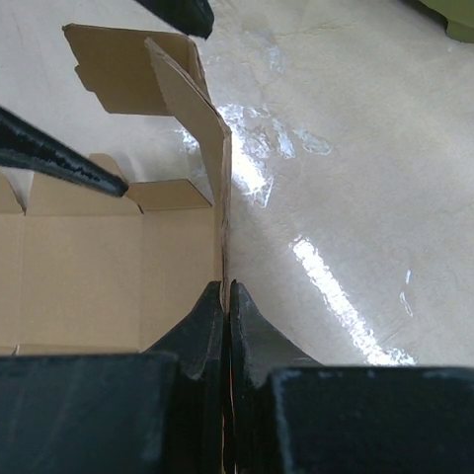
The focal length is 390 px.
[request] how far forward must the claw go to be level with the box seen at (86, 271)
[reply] Around 9.3 cm forward.
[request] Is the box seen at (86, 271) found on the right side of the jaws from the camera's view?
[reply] no
